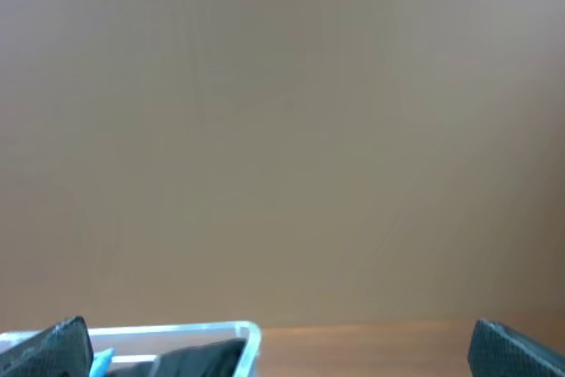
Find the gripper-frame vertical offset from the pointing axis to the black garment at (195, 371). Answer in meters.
It's 0.270 meters down in the gripper's frame.
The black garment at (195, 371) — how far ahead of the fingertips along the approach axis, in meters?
About 0.225 meters.
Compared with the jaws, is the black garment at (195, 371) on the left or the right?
Confirmed: left.
